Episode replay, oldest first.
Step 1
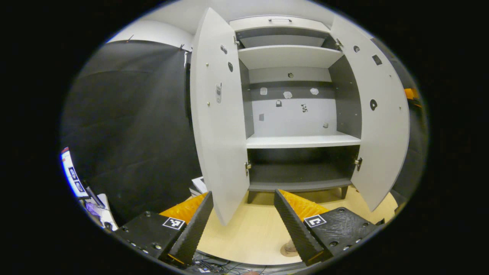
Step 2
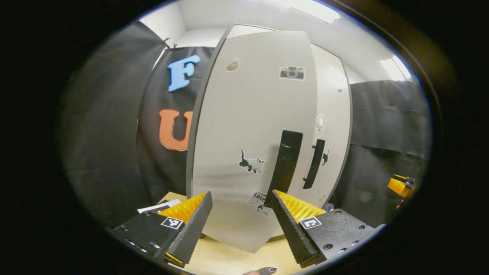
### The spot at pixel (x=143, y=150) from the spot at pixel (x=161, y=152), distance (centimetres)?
18.0

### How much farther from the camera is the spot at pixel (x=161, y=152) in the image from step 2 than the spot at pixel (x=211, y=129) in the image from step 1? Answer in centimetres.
54.7

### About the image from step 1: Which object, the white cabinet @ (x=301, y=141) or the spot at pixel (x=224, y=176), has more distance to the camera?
white cabinet @ (x=301, y=141)

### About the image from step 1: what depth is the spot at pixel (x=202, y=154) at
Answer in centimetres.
19.6

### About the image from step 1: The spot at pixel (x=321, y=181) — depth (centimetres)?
39.0

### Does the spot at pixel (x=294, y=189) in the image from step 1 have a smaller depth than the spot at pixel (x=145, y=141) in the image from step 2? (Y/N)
Y

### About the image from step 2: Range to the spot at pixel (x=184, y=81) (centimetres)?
75.1

